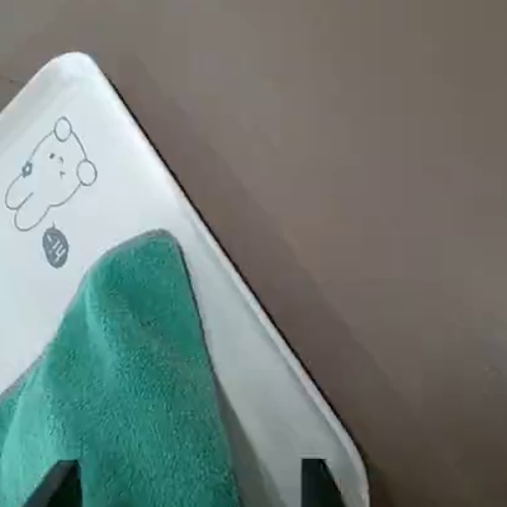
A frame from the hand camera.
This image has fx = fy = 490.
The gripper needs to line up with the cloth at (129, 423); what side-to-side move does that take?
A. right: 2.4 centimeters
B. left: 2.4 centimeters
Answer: B
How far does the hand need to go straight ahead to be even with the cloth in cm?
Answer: 2.0 centimeters
